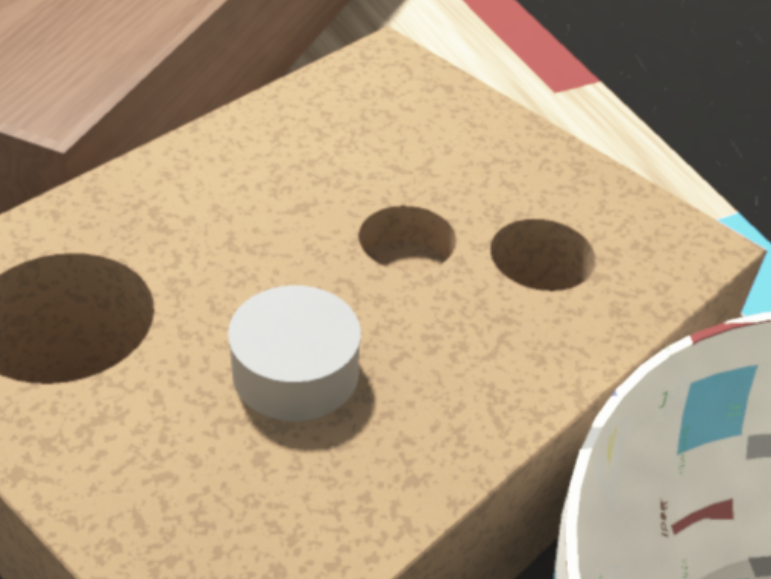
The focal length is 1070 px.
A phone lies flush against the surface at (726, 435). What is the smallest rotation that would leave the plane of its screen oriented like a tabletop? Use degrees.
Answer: about 62°
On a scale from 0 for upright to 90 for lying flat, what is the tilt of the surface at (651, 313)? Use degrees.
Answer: about 90°
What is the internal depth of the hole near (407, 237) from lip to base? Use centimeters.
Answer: about 1.2cm
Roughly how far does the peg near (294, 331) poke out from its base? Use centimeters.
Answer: about 1.2cm
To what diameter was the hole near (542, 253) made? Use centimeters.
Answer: about 2.6cm
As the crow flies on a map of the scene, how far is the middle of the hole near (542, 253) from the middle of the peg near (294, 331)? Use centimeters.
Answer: about 6.9cm
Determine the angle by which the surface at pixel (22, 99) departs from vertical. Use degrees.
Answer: about 90°
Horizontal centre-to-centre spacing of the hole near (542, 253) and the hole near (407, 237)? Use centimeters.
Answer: about 3.3cm
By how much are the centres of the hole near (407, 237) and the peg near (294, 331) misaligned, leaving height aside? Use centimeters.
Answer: about 5.0cm
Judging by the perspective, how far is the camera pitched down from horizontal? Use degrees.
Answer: about 45°
